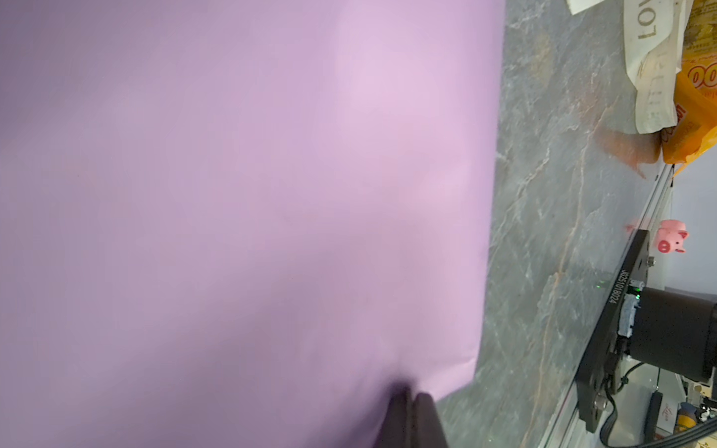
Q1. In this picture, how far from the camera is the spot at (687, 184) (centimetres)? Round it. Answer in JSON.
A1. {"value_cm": 43}

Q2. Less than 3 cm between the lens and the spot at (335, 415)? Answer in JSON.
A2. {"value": false}

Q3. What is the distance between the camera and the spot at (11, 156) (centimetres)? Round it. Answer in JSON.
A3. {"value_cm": 5}

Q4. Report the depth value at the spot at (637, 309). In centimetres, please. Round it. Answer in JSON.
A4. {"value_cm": 25}

